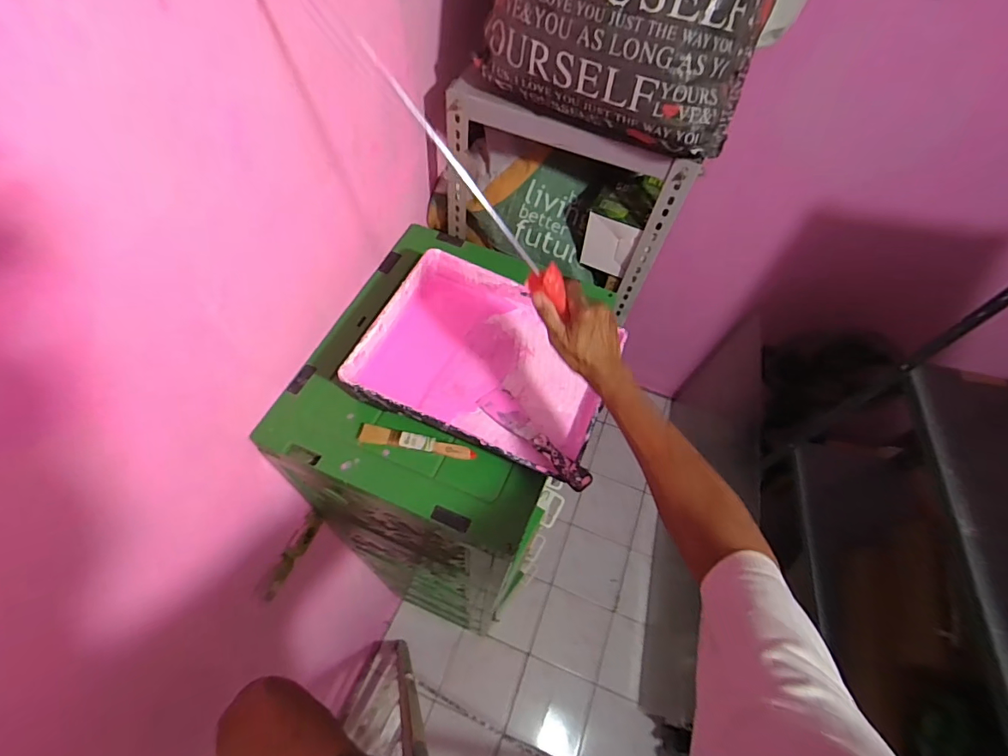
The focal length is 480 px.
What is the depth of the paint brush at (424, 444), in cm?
70.1
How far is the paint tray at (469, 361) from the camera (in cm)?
73.9
